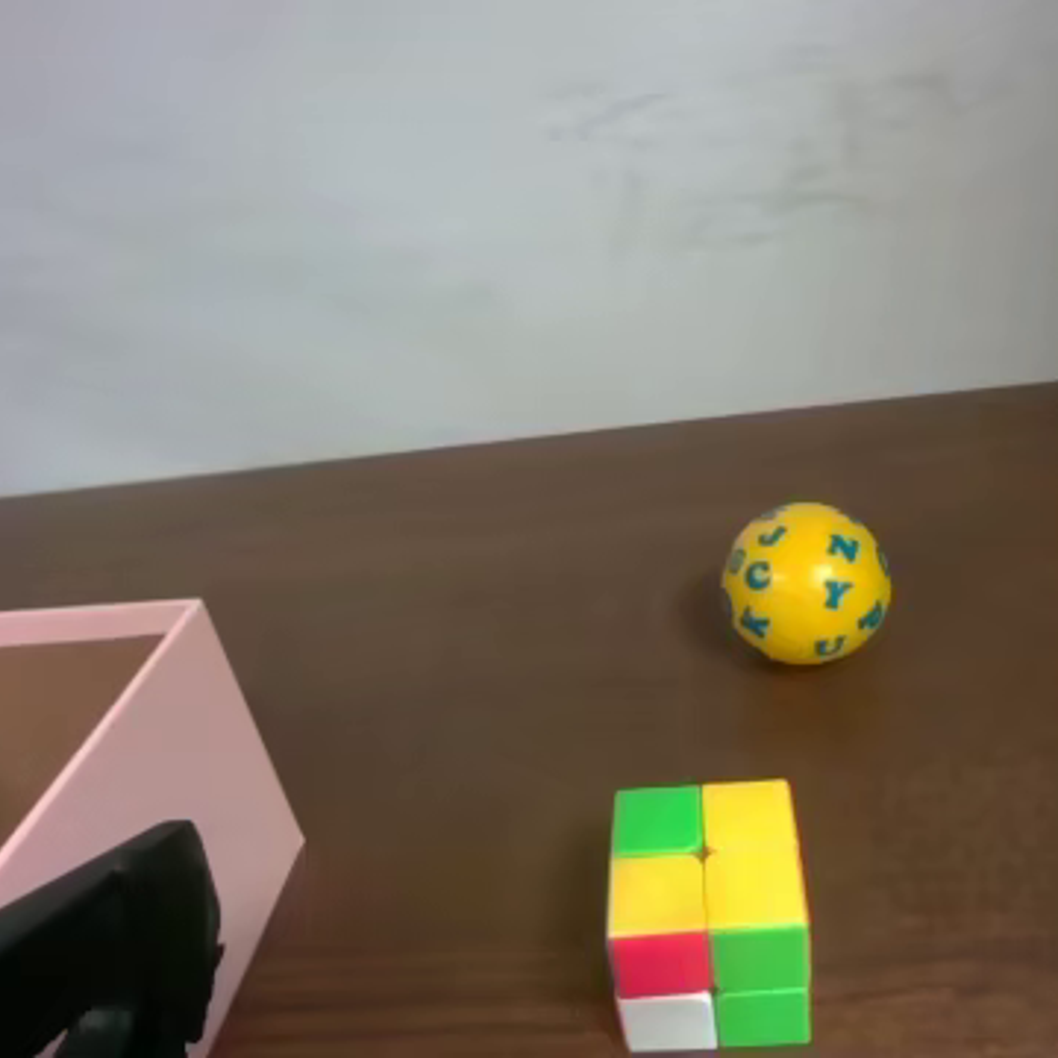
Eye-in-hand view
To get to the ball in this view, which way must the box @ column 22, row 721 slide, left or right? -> Right
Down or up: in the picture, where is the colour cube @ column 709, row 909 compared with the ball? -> Down
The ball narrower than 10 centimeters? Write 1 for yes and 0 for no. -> 1
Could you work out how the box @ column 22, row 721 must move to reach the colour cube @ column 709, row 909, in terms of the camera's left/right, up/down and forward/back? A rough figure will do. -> 22 centimeters right, 3 centimeters down, 7 centimeters back
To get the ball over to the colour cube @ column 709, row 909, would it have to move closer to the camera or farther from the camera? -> Closer
